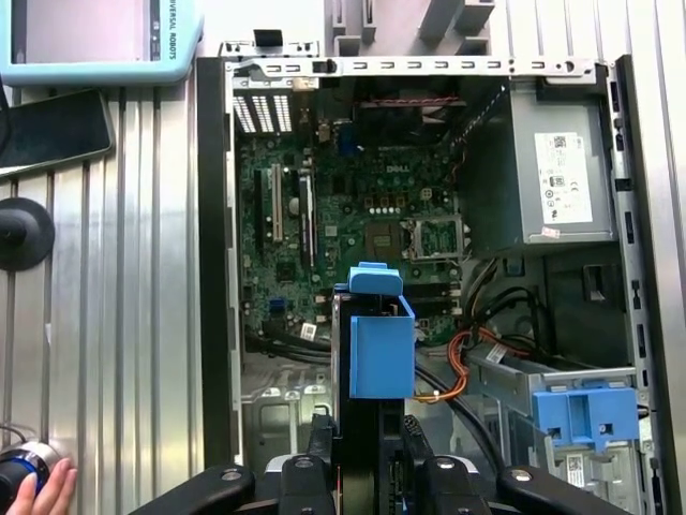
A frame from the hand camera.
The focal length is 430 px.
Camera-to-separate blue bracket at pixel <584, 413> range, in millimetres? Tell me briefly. Maybe 329 mm.
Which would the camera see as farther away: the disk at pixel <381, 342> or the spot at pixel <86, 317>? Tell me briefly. The spot at pixel <86, 317>, I'd say.
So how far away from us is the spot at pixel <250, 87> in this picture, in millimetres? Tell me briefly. 375 mm from the camera.
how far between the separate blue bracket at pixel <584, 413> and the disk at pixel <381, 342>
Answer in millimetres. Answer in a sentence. My estimate is 281 mm.
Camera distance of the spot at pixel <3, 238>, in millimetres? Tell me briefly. Somewhere near 440 mm.
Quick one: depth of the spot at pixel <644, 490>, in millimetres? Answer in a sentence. I'd estimate 329 mm.
